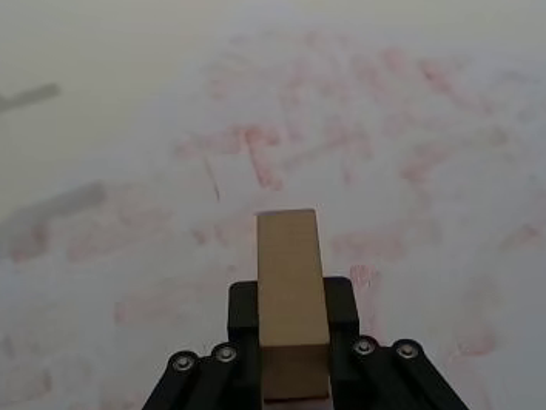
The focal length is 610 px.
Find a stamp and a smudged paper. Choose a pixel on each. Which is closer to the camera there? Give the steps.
Stamp: at (290, 289), depth ≈ 16.4 cm
Smudged paper: at (306, 127), depth ≈ 27.3 cm
Comparison: 16.4 < 27.3
Closer to the camera: stamp
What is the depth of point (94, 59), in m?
0.316
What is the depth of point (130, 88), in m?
0.297
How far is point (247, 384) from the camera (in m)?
0.143
